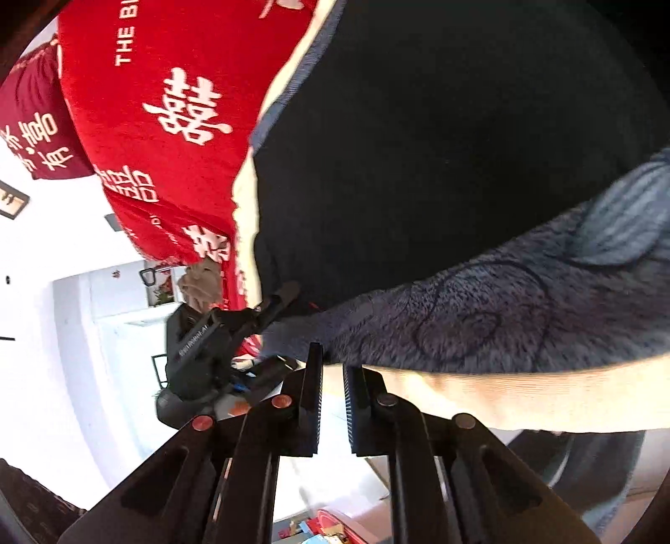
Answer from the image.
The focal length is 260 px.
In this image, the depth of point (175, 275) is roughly 2457 millimetres.
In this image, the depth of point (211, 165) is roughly 537 millimetres.
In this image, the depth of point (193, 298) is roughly 1281 millimetres.
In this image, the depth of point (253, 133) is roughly 363 millimetres.
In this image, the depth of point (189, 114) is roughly 374 millimetres.
